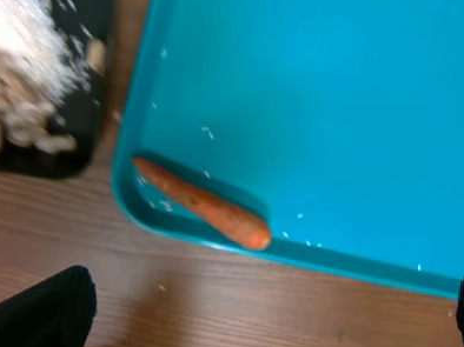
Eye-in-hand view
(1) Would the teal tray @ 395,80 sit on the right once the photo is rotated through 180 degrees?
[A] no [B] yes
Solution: A
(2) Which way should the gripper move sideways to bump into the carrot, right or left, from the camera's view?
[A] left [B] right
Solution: A
